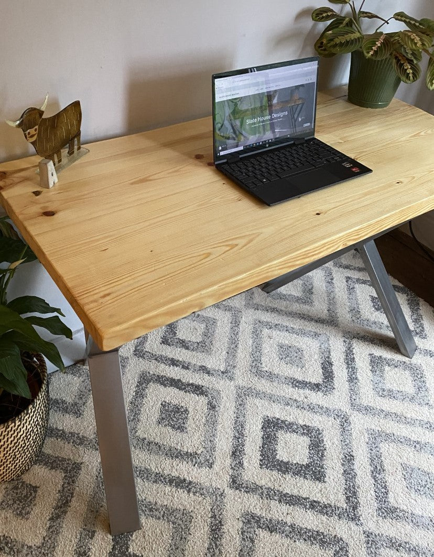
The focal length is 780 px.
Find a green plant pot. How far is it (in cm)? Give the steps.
Position in the image: (371, 81)
Edges: (356, 50), (383, 107)
Size in pixels = √((383 − 356)² + (107 − 50)²) = 63 px
Real size ≈ 17.8 cm
Distance = focal length × real size / size in pixels = 780 × 17.8 / 63 = 220.4 cm
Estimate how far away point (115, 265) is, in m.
1.588
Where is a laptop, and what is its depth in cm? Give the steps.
Position in the image: (274, 132)
Edges: (234, 70), (313, 191)
Size in pixels = √((313 − 234)² + (191 − 70)²) = 145 px
Real size ≈ 35.2 cm
Distance = focal length × real size / size in pixels = 780 × 35.2 / 145 = 189.4 cm
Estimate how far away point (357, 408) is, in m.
2.265
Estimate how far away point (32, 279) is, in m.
2.090
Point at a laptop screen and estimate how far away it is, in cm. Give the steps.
Position in the image: (263, 106)
Edges: (214, 131), (317, 76)
Size in pixels = √((317 − 214)² + (131 − 76)²) = 117 px
Real size ≈ 29.0 cm
Distance = focal length × real size / size in pixels = 780 × 29.0 / 117 = 193.3 cm
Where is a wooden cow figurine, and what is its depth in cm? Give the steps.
Position in the image: (51, 130)
Edges: (6, 122), (79, 130)
Size in pixels = √((79 − 6)² + (130 − 122)²) = 73 px
Real size ≈ 16.8 cm
Distance = focal length × real size / size in pixels = 780 × 16.8 / 73 = 179.5 cm
